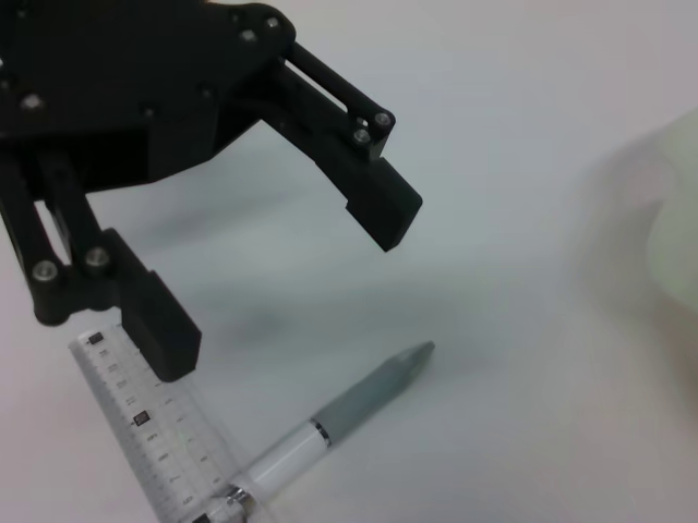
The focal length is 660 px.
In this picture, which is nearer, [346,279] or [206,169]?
[346,279]

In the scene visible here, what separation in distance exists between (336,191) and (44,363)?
0.148 metres

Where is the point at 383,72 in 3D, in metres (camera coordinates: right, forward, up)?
(0.016, 0.391, 0.113)

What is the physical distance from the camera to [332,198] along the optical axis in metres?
0.319

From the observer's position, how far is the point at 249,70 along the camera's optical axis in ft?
0.590

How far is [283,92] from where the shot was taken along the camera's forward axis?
0.197m

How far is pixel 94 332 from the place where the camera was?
0.893ft

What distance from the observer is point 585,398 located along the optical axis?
0.239 meters

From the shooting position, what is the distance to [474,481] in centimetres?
22.0

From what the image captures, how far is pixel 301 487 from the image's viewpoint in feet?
0.730

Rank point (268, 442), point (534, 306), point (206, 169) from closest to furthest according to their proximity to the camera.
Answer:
point (268, 442), point (534, 306), point (206, 169)

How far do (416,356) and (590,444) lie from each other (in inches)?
2.61

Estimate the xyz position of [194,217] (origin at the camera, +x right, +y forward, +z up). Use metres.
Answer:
(-0.077, 0.316, 0.022)

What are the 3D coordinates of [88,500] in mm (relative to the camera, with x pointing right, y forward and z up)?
(-90, 224, -80)

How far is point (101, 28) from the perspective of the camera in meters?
0.166

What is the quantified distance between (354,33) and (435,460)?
0.293 metres

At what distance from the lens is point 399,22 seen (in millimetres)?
429

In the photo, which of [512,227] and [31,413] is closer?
[31,413]

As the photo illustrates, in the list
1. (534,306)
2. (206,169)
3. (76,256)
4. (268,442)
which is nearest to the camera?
(76,256)

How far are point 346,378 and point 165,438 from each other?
0.068 m

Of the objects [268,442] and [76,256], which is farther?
[268,442]

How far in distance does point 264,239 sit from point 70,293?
15.6 centimetres

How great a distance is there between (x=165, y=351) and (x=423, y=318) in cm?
13.7
